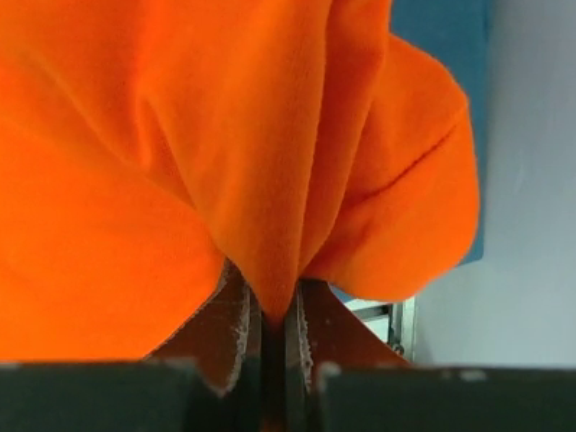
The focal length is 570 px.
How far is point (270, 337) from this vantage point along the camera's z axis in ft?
0.295

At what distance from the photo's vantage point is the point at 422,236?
14.6cm

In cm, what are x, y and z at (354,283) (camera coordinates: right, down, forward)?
(1.6, 1.6, 13.8)

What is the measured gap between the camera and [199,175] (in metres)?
0.123

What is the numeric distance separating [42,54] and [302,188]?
0.073 m

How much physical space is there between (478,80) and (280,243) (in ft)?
0.706

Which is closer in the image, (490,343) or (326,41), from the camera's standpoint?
(326,41)

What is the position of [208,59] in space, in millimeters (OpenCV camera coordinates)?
(-18, -35, 124)

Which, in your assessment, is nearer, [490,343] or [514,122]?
[514,122]

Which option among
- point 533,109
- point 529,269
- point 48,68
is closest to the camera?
point 48,68

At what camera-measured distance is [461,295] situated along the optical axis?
1.182 ft

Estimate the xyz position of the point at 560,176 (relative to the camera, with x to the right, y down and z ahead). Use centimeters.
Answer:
(13.0, -1.9, 26.8)

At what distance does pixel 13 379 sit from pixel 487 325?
34.1 centimetres

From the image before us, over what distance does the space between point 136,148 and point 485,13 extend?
8.26 inches

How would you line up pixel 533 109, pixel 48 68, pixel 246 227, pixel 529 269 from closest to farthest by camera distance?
1. pixel 246 227
2. pixel 48 68
3. pixel 533 109
4. pixel 529 269

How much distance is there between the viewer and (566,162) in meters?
0.263

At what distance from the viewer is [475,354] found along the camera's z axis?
358mm

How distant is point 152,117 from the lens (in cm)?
13.4

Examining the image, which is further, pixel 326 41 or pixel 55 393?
pixel 326 41

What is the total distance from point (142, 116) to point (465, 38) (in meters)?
0.195

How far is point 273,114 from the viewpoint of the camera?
0.368 ft

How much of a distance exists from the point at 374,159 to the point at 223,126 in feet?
0.117

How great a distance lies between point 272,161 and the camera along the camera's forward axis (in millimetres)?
112
